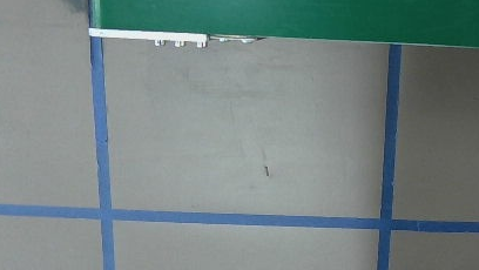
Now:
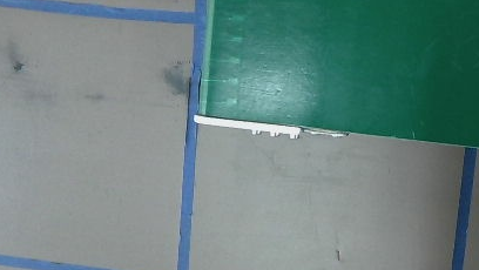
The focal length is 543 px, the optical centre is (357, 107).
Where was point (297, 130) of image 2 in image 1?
[204, 38]
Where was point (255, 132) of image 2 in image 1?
[158, 42]
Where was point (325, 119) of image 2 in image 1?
[232, 21]
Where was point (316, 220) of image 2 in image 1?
[240, 136]
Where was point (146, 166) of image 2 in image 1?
[51, 93]
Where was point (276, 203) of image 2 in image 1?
[196, 122]
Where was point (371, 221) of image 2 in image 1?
[298, 133]
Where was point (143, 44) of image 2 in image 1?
out of view
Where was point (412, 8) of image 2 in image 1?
out of view
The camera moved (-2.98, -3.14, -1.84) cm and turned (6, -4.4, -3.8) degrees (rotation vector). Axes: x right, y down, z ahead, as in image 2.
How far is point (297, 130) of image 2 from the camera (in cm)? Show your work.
Match in image 1: (204, 38)
Lens distortion: small
Without the rotation = (204, 38) rotated by (-6, 4.4, 3.8) degrees = (252, 88)
Shift in x = 252 - 297 = -45 px
Pixels from centre = 252 - 357 = -105 px
Depth = (focal length * move right - pixels from centre * move ahead) / shift = (543 * (-2.98) - (-105) * (-1.84)) / (-45) = (-1618.14 - 193.2) / (-45) = -1811.34 / (-45) = 40.3 cm
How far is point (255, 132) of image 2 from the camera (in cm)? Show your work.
Match in image 1: (158, 42)
Lens distortion: small
Without the rotation = (158, 42) rotated by (-6, 4.4, 3.8) degrees = (208, 89)
Shift in x = 208 - 255 = -47 px
Pixels from centre = 208 - 357 = -149 px
Depth = (focal length * move right - pixels from centre * move ahead) / shift = (543 * (-2.98) - (-149) * (-1.84)) / (-47) = (-1618.14 - 274.16) / (-47) = -1892.3 / (-47) = 40.3 cm
